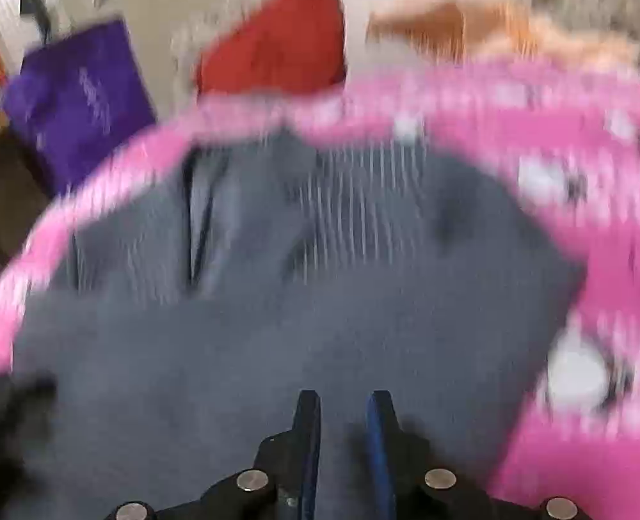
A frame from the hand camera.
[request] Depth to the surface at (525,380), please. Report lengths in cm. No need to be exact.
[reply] roughly 16 cm
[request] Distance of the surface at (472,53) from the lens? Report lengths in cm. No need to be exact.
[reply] roughly 56 cm
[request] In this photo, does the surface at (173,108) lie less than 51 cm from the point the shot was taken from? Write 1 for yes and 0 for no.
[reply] 0
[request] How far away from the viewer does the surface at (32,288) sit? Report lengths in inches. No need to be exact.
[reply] roughly 15 in
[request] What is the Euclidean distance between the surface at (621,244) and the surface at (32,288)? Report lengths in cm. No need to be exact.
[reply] roughly 56 cm
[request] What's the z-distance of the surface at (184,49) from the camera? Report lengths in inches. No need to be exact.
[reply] roughly 39 in
